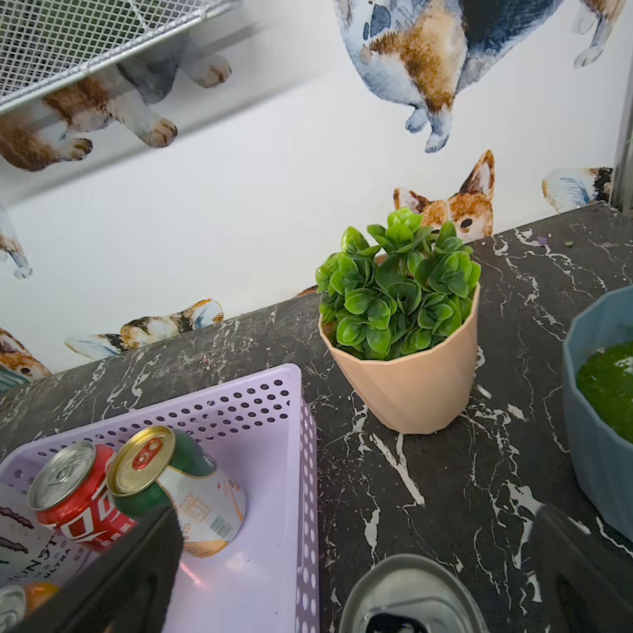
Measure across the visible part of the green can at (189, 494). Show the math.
Physical span ~ 12.1 cm
Opposite edges: (119, 450), (240, 527)
Apparent span = sqrt((240 - 119)**2 + (527 - 450)**2) = 143 px
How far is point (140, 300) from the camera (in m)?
0.607
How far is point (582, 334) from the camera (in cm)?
24.0
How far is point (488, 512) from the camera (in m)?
0.282
